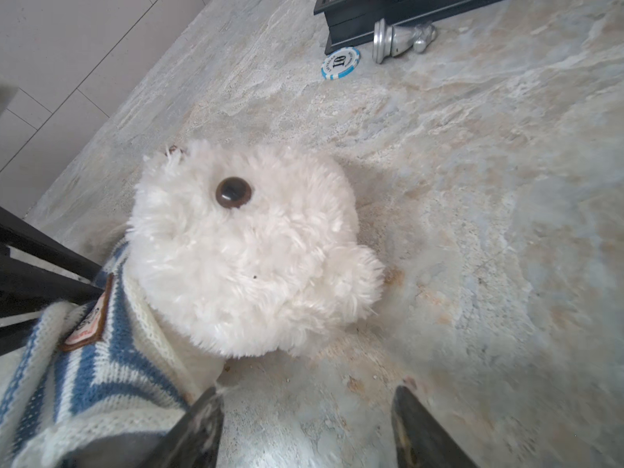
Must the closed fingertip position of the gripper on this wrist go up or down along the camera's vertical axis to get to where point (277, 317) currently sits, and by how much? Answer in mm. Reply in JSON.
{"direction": "up", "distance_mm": 23}

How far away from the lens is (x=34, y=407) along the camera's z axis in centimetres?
9.2

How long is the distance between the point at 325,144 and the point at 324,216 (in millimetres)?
136

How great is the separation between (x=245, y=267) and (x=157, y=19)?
66.2cm

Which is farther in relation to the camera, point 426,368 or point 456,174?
point 456,174

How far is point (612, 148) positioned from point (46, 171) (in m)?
0.747

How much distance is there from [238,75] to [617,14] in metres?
0.350

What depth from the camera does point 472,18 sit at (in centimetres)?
24.4

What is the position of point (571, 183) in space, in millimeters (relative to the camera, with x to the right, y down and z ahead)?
(144, -26, 155)

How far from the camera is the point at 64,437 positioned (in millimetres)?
73

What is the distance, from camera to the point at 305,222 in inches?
4.62

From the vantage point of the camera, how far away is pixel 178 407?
0.349 feet

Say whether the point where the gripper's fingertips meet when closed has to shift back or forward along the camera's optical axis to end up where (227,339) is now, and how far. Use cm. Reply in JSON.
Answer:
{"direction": "forward", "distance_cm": 1.7}

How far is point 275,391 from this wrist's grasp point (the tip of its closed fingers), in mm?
77

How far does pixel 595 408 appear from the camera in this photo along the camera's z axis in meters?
0.110

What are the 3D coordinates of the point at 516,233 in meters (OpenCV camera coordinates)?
(0.114, 0.000, 0.152)

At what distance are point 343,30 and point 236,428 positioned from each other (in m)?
0.343

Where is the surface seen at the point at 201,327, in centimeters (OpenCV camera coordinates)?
(-4.7, 3.7, 10.8)

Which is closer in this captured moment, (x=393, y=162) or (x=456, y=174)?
(x=456, y=174)

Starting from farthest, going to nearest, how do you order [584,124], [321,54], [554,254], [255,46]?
[255,46] > [321,54] > [584,124] > [554,254]

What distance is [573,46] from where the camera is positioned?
195 mm

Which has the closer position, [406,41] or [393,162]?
[393,162]

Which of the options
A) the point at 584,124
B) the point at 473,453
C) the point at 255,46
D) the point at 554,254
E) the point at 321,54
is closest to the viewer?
the point at 473,453

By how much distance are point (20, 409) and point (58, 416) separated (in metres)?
0.016

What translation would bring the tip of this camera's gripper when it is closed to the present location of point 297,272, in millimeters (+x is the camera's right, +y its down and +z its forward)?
(-2, -40, 23)

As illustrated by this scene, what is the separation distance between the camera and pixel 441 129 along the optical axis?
203mm

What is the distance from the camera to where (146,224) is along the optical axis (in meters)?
0.119
